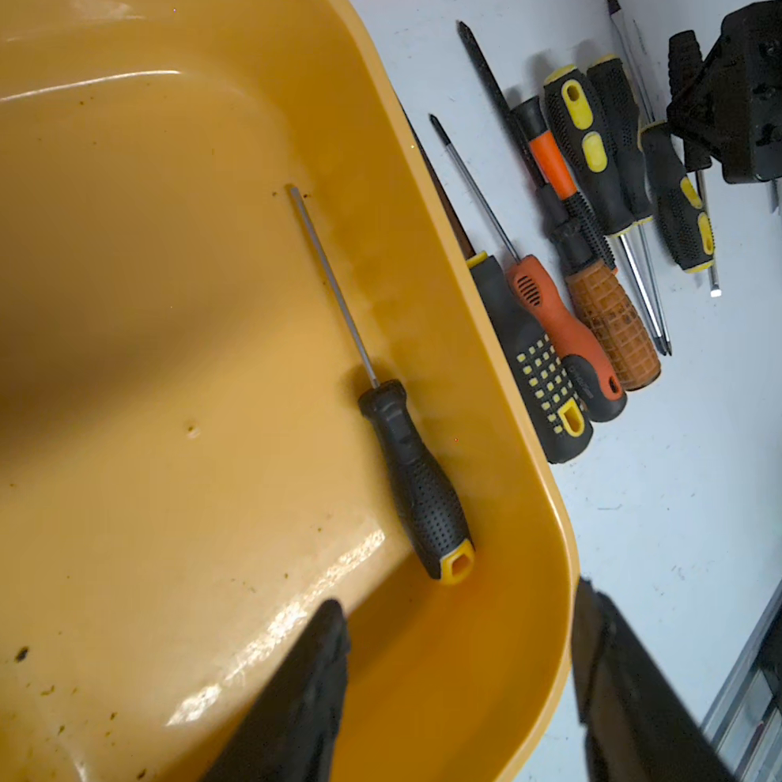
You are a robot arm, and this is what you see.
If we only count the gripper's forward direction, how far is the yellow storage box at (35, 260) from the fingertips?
Around 84 mm forward.

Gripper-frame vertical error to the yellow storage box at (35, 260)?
Move the gripper 31 mm up.

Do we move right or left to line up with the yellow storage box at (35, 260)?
From what I can see, left.

